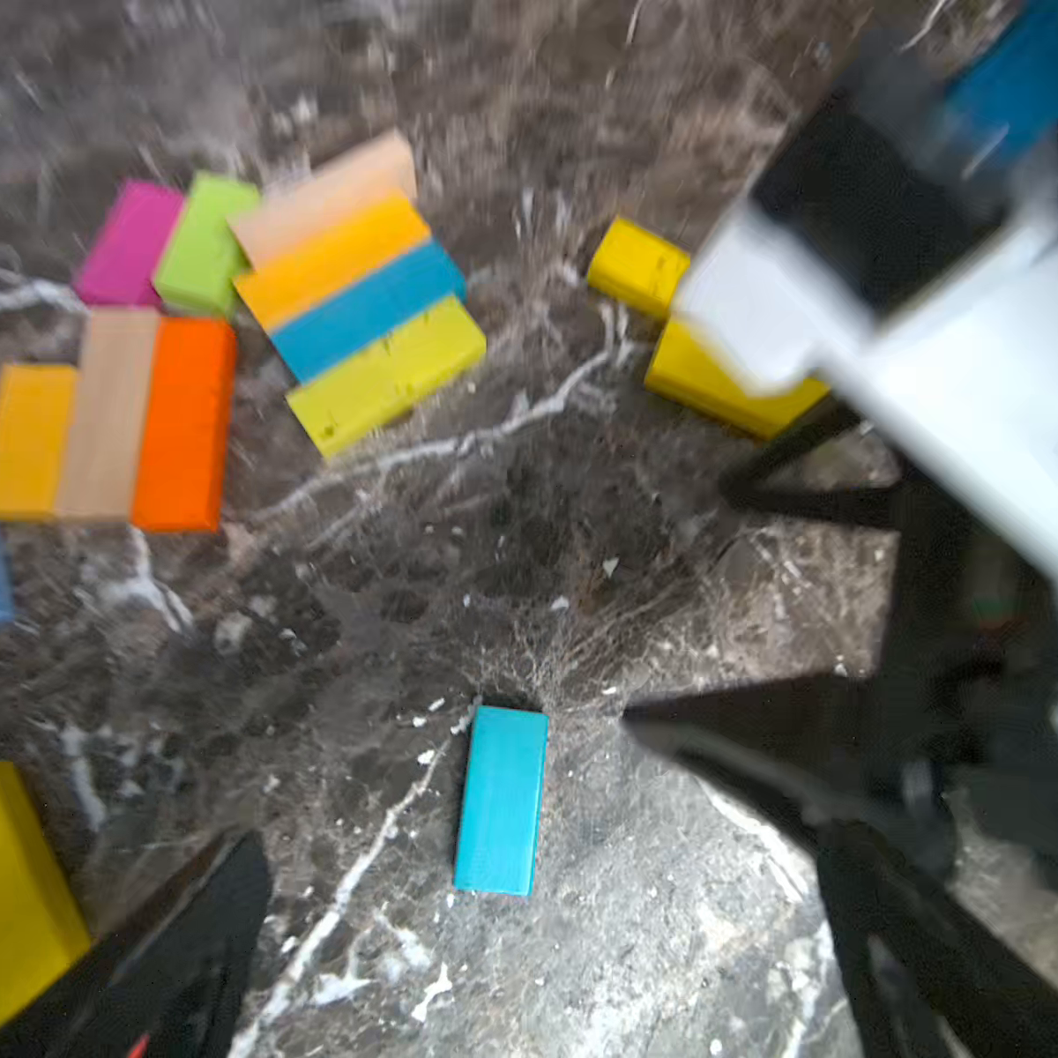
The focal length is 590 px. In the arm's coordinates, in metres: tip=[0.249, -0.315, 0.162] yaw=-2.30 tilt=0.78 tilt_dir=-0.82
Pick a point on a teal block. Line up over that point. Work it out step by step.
Teal block: pixel (500, 797)
Going straight down, the gripper lands at: (502, 770)
Error right in the picture: about 0.000 m
Error up in the picture: about -0.008 m
Picture right, in the arm's axes = (cos(yaw), sin(yaw)) = (cos(-2.30), sin(-2.30)) = (-0.666, -0.746)
Picture up, in the arm's axes = (-sin(yaw), cos(yaw)) = (0.746, -0.666)
Move = error right * picture right + error up * picture up = 0.000 * (-0.666, -0.746) + (-0.008) * (0.746, -0.666) = (-0.006, 0.005) m
Goal = tip + move = (0.249, -0.315) + (-0.006, 0.005) = (0.243, -0.310) m
Length of the move = sqrt((-0.006)^2 + 0.005^2) = 0.008 m
Lined up to begin with (within 0.02 m)? 0.008 < 0.02, so yes
